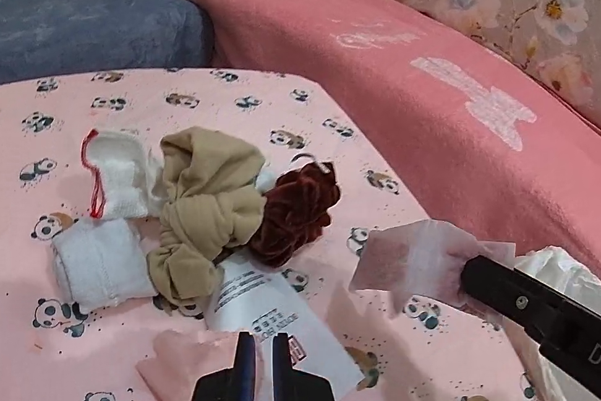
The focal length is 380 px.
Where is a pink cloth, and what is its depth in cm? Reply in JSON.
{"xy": [493, 155], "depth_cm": 41.6}
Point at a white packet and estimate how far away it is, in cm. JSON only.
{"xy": [256, 301], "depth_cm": 21.7}
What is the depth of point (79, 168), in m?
0.272
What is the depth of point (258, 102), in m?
0.396
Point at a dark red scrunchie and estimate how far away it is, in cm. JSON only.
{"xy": [294, 219], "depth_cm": 22.3}
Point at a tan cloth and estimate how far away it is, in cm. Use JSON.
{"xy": [212, 211], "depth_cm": 20.3}
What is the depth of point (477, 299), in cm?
14.9
